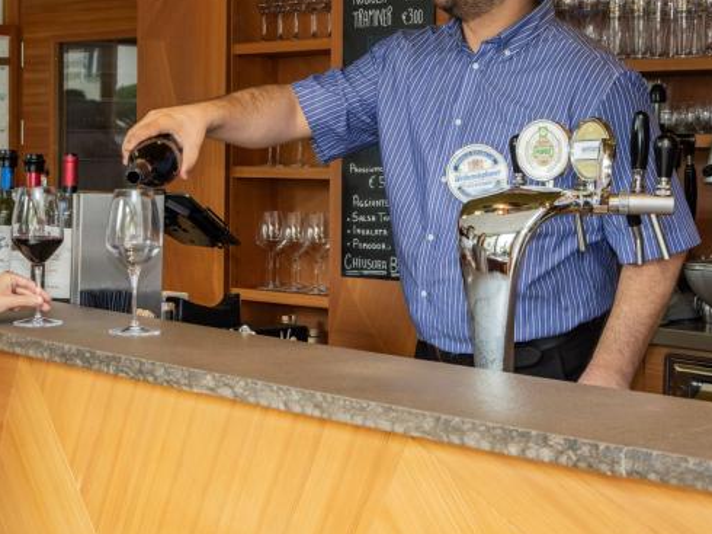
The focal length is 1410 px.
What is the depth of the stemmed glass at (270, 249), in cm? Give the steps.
Edges: (269, 209), (269, 289)
Physical size ≈ 30.3 cm
Size in pixels = 289 - 209 = 80 px
Depth = focal length · physical size / size in pixels = 1410 · 30.3 / 80 = 534.0 cm
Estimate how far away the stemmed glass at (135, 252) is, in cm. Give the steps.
Edges: (135, 186), (135, 337)
Physical size ≈ 24.4 cm
Size in pixels = 337 - 186 = 151 px
Depth = focal length · physical size / size in pixels = 1410 · 24.4 / 151 = 227.8 cm
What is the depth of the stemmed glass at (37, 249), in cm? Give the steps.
Edges: (38, 184), (37, 327)
Physical size ≈ 24.7 cm
Size in pixels = √((38 - 37)² + (327 - 184)²) = 143 px
Depth = focal length · physical size / size in pixels = 1410 · 24.7 / 143 = 243.5 cm
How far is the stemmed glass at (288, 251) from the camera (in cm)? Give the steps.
Edges: (290, 211), (290, 290)
Physical size ≈ 29.6 cm
Size in pixels = 290 - 211 = 79 px
Depth = focal length · physical size / size in pixels = 1410 · 29.6 / 79 = 528.3 cm
